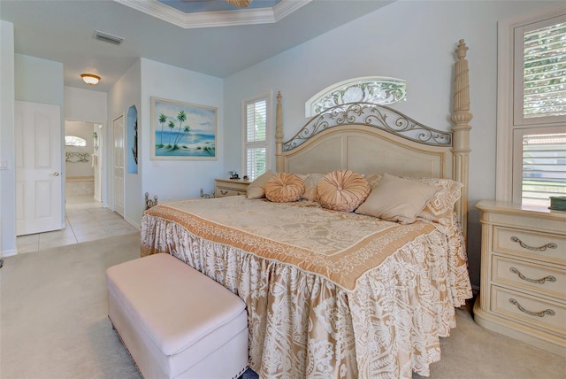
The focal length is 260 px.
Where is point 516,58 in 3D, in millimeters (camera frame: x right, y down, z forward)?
(1849, -1035, 2027)

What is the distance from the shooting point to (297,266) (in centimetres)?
110

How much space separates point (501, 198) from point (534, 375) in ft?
4.13

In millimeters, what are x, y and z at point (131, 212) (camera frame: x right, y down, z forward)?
(-2820, 436, 4750)

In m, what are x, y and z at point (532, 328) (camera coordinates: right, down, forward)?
(1.59, 0.89, 1.63)

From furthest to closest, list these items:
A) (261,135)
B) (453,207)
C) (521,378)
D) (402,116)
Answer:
1. (261,135)
2. (402,116)
3. (453,207)
4. (521,378)

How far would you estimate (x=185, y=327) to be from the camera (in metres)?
1.08

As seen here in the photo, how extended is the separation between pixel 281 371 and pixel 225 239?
0.71m

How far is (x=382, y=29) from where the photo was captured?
9.10 ft

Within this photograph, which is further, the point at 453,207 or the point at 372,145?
the point at 372,145

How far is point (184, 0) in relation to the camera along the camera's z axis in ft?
9.49

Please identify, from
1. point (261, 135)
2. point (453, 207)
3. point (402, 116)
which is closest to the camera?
point (453, 207)

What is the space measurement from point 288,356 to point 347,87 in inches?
118

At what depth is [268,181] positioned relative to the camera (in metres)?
2.87

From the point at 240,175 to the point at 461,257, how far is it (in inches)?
143

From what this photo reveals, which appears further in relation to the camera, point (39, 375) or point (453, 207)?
point (453, 207)

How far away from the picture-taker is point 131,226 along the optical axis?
4707 mm

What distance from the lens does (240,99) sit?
4.68 metres

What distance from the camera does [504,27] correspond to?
81.3 inches

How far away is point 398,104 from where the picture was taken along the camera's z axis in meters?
2.67

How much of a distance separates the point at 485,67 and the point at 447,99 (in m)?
0.35

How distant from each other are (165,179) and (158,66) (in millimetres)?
1861
